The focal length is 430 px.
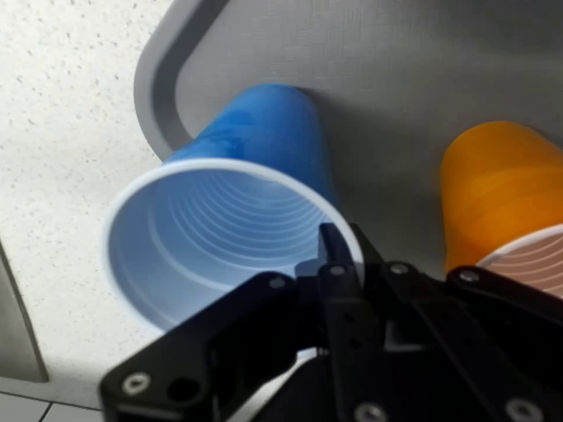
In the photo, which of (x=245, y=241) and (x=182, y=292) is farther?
(x=245, y=241)

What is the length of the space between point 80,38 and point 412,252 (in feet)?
0.83

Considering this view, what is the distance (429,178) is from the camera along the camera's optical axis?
0.27 m

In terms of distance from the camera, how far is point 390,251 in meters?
0.30

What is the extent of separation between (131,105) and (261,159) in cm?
17.1

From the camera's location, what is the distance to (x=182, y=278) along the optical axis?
18.2 cm

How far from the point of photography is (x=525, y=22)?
0.21 meters

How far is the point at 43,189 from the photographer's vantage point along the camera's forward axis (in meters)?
0.31

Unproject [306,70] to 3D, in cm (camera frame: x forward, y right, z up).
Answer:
(24.0, 1.4, 7.9)

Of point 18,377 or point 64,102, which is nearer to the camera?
point 64,102

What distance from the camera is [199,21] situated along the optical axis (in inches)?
8.88

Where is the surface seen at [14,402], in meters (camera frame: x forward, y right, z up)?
(0.477, -0.304, -0.218)

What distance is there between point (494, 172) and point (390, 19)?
94 mm

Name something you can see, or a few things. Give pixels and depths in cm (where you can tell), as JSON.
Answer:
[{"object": "blue cup", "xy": [266, 129]}, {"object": "orange cup", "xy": [512, 188], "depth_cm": 17.4}]

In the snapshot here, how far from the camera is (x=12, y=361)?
1.451 ft

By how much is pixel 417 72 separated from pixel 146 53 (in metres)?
0.15

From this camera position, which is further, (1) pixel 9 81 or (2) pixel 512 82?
(1) pixel 9 81

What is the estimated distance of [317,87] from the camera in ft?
0.80
